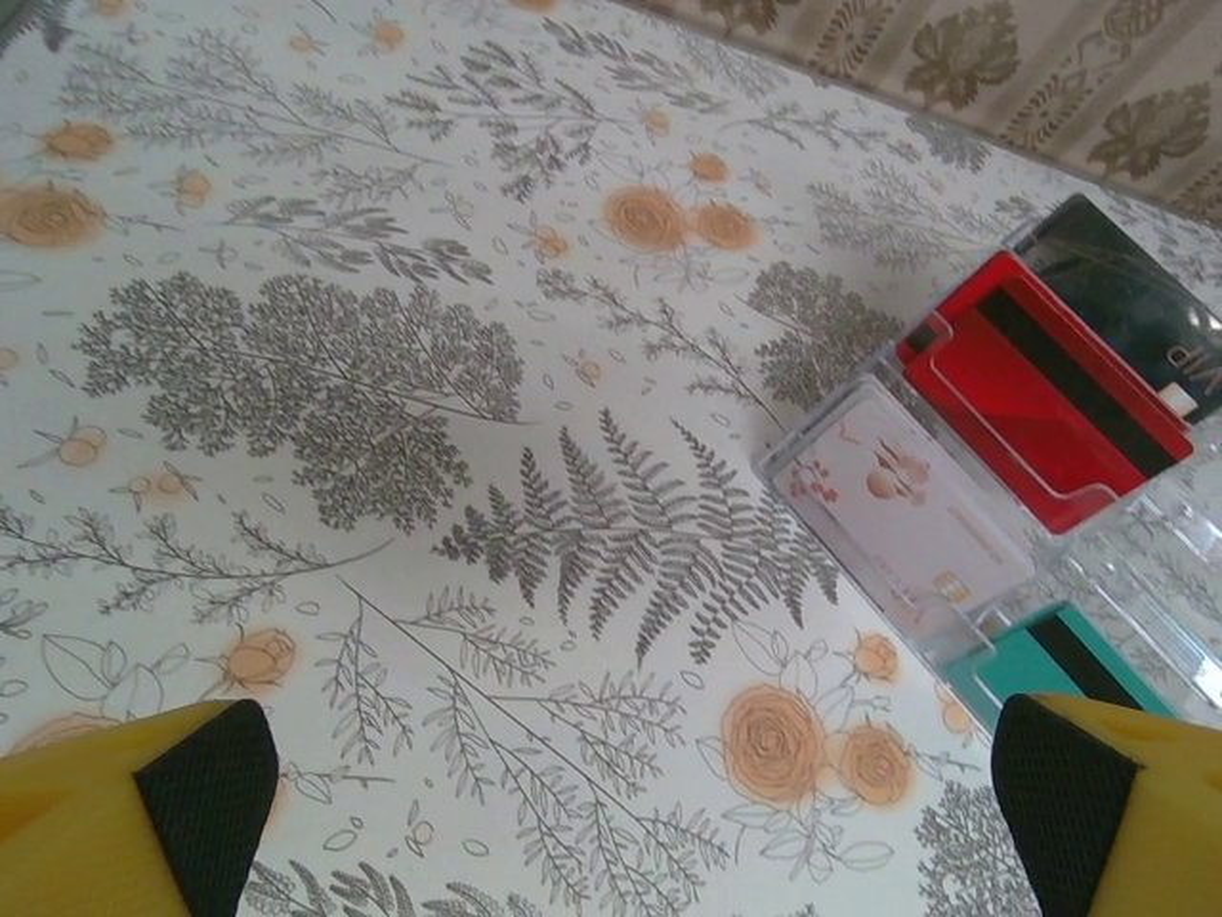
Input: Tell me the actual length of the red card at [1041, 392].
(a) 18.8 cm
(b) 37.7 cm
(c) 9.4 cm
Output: c
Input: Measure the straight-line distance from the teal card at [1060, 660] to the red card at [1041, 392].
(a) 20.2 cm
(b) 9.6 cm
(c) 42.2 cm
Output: b
